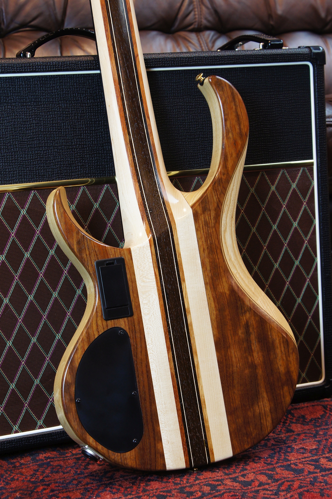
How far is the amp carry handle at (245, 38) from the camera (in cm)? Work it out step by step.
Opposite edges: (219, 47), (283, 45)
Actual size: about 10.3 cm
Size in pixels = sqrt((283 - 219)^2 + (47 - 45)^2) = 64 px
Focal length: about 1130 px
Depth = focal length * actual size / size in pixels = 1130 * 10.3 / 64 = 181.9 cm
